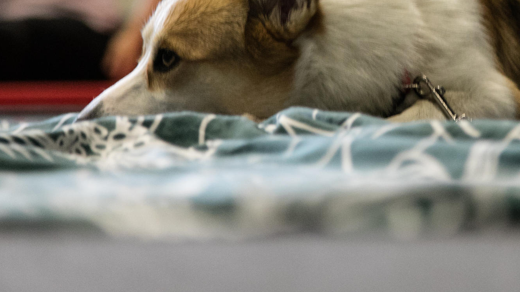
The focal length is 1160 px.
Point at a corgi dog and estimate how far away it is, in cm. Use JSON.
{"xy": [359, 34], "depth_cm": 97.9}
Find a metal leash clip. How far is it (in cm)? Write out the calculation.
Location: (433, 96)
Endpoints: (413, 79), (463, 119)
Size in pixels = √((463 - 413)² + (119 - 79)²) = 64 px
Actual size ≈ 5.2 cm
Distance = focal length × actual size / size in pixels = 1160 × 5.2 / 64 = 94.2 cm
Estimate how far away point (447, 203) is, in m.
0.58
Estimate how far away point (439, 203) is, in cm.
58.1
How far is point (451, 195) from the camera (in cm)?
58.3
